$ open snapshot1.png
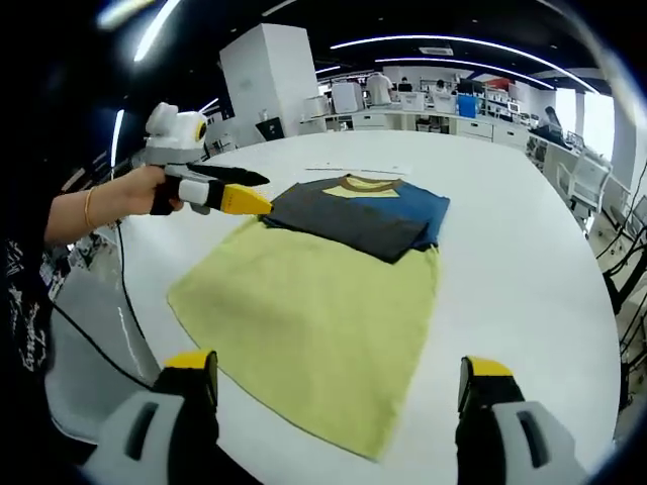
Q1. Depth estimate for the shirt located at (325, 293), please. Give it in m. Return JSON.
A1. {"answer_m": 0.234}

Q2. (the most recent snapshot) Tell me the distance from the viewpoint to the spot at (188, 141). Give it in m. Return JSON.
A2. {"answer_m": 0.164}

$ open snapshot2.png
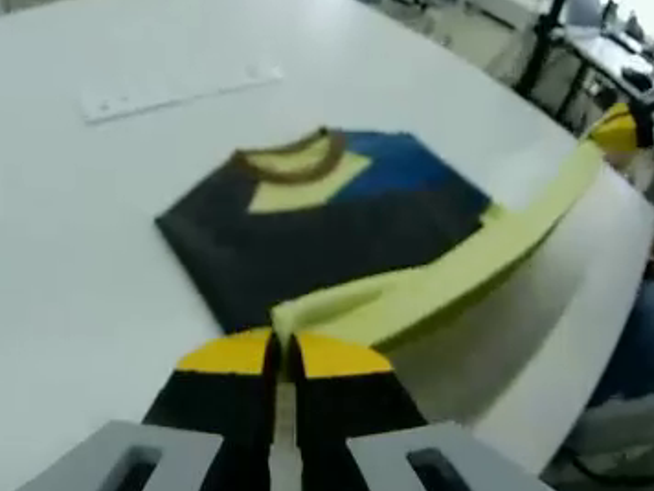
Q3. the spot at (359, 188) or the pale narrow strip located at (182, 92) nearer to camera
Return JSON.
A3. {"answer": "spot at (359, 188)"}

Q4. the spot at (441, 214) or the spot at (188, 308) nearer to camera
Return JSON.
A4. {"answer": "spot at (188, 308)"}

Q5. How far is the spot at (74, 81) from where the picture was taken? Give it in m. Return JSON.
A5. {"answer_m": 0.453}

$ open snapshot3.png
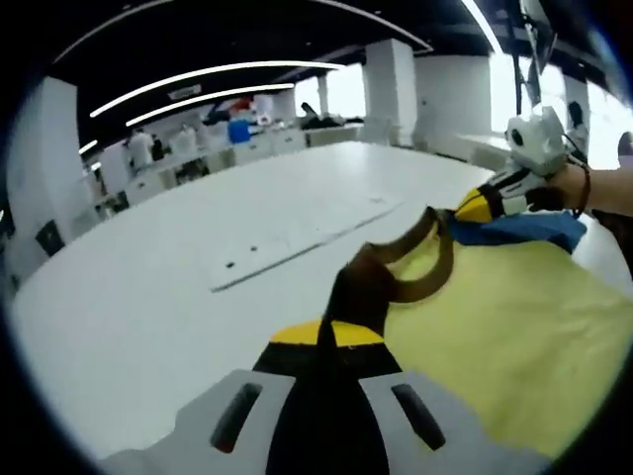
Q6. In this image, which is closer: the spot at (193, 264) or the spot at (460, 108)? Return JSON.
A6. {"answer": "spot at (193, 264)"}

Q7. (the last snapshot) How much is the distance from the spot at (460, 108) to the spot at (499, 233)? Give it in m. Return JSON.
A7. {"answer_m": 4.270}

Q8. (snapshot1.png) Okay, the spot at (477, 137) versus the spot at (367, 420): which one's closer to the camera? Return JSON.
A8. {"answer": "spot at (367, 420)"}

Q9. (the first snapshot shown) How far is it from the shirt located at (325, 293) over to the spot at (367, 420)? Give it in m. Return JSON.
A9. {"answer_m": 0.141}

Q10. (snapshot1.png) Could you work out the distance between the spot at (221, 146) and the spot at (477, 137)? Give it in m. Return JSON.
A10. {"answer_m": 5.551}

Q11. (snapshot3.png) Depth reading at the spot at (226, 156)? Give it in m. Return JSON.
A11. {"answer_m": 1.910}

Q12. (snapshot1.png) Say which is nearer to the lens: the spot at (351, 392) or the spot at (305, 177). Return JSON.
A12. {"answer": "spot at (351, 392)"}

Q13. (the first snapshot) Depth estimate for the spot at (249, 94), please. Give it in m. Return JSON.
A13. {"answer_m": 1.915}

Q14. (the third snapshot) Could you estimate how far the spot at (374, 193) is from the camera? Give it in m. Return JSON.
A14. {"answer_m": 0.363}

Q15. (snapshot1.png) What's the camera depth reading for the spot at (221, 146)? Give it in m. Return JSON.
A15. {"answer_m": 4.454}

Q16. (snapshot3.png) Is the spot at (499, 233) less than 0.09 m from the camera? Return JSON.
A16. {"answer": false}

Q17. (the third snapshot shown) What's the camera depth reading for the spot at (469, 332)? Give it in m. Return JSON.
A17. {"answer_m": 0.116}

